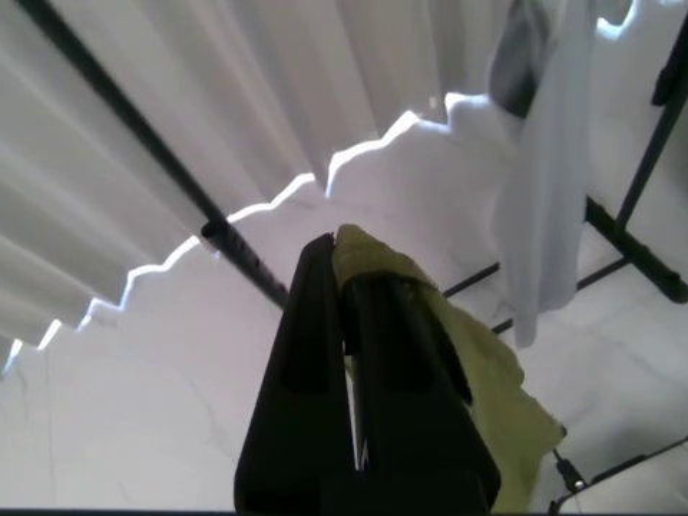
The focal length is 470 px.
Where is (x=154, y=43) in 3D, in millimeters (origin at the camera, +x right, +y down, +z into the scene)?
(-421, -476, 992)

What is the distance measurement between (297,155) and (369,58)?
13.61 inches

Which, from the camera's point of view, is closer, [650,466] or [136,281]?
[650,466]

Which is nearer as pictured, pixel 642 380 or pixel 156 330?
pixel 642 380

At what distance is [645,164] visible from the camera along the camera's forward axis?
947mm

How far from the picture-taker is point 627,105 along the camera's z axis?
4.474 feet

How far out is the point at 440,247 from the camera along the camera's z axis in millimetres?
1309

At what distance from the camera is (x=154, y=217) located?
1367 mm

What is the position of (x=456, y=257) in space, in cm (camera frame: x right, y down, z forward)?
(29.7, -0.2, 128.5)

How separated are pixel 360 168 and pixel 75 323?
3.558 feet

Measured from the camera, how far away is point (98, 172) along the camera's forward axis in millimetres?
1150

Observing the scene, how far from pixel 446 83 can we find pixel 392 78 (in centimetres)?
16.5

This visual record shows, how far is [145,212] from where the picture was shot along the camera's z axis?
4.399 feet

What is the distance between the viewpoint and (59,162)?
1077 millimetres

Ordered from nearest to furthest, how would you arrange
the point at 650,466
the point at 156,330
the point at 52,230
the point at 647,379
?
the point at 650,466 → the point at 647,379 → the point at 52,230 → the point at 156,330

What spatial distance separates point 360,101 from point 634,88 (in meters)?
0.76

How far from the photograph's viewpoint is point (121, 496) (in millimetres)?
1204

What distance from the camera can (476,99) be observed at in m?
1.48

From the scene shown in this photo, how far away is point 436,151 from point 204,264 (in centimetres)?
81.7

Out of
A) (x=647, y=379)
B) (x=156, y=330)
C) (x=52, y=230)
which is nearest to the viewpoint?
(x=647, y=379)

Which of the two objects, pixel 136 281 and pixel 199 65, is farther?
pixel 136 281

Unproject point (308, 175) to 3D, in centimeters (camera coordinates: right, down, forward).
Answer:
(-11.6, -26.6, 150.2)

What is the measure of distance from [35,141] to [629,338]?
4.656ft
